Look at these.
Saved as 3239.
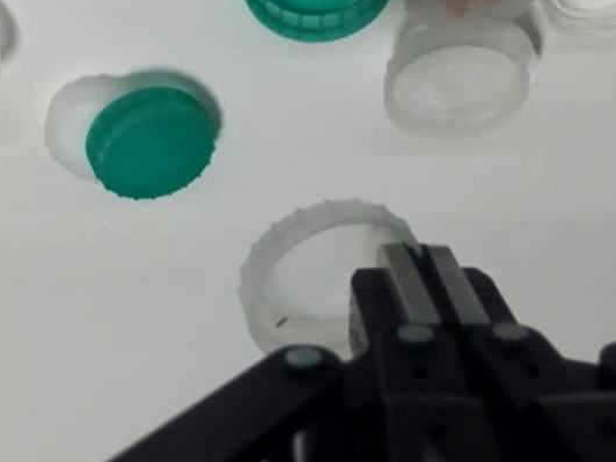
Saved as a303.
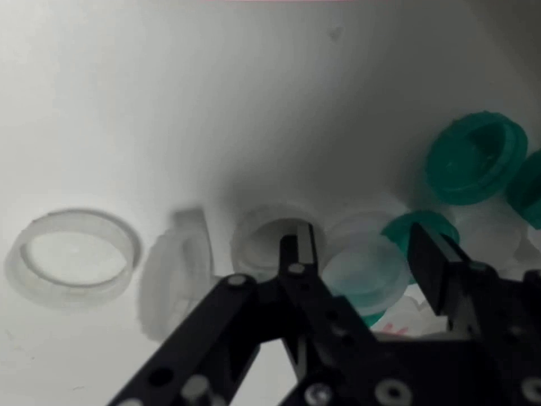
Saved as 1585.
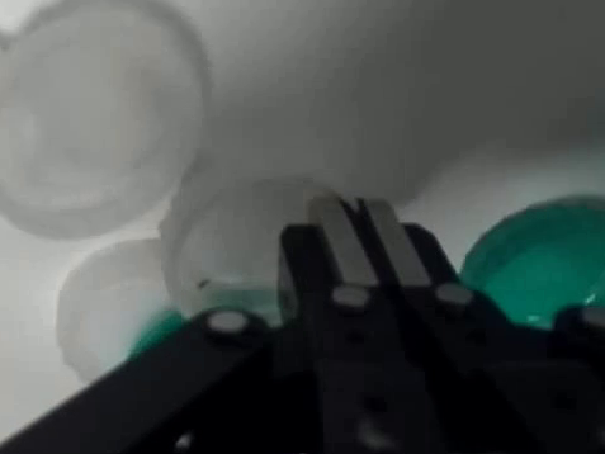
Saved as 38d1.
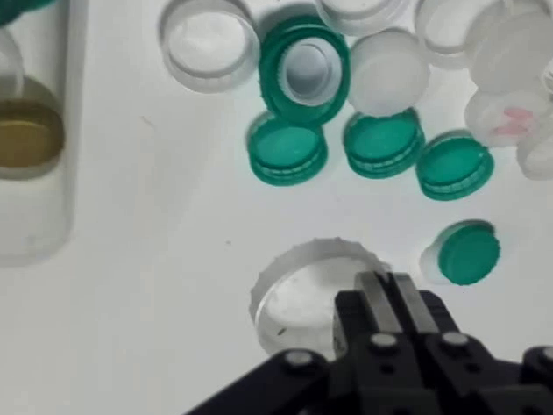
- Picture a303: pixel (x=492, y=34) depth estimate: 131 millimetres
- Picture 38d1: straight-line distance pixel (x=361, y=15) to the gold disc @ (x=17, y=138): 154 millimetres
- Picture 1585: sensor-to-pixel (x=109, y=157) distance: 162 millimetres
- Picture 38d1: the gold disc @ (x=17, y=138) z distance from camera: 254 millimetres
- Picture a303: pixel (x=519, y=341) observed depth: 81 millimetres
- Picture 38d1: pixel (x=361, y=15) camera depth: 258 millimetres
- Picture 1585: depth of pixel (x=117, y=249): 179 millimetres
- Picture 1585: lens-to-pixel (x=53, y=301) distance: 185 millimetres
